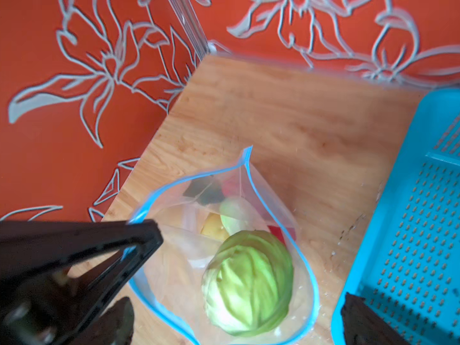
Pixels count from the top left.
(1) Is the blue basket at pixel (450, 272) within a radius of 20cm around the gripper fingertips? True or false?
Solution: False.
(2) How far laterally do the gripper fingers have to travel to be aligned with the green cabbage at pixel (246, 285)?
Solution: 0.9cm right.
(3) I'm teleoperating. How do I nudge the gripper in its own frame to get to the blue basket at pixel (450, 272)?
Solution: 30.4cm right, 15.4cm down, 15.3cm forward.
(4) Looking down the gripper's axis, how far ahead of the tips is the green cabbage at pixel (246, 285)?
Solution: 6.7cm.
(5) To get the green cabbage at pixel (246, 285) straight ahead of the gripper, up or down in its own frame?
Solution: Down.
